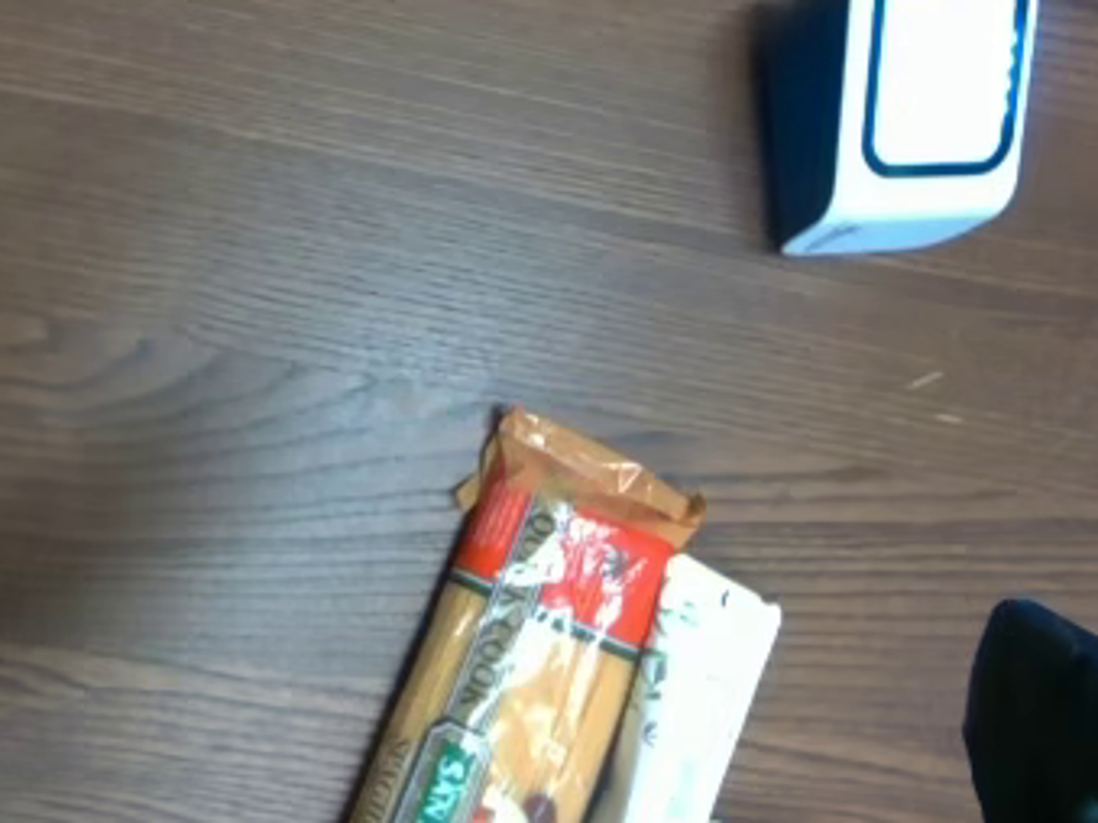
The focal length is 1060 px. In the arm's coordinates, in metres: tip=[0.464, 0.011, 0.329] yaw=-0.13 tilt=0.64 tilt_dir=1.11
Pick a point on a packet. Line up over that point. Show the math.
Packet: pixel (484, 769)
Spot straight below the gripper: (196, 494)
Gap right in the picture ≈ 0.109 m
Gap up in the picture ≈ -0.102 m
Picture right, in the arm's axes = (cos(yaw), sin(yaw)) = (cos(-0.13), sin(-0.13)) = (0.992, -0.130)
Picture up, in the arm's axes = (-sin(yaw), cos(yaw)) = (0.130, 0.992)
Move = gap right * picture right + gap up * picture up = 0.109 * (0.992, -0.130) + (-0.102) * (0.130, 0.992) = (0.095, -0.115) m
New position = tip + move = (0.464, 0.011) + (0.095, -0.115) = (0.559, -0.104) m
Distance to move = sqrt(0.095^2 + (-0.115)^2) = 0.149 m
Already lined up (within 0.02 m)? 0.149 >= 0.02, so no
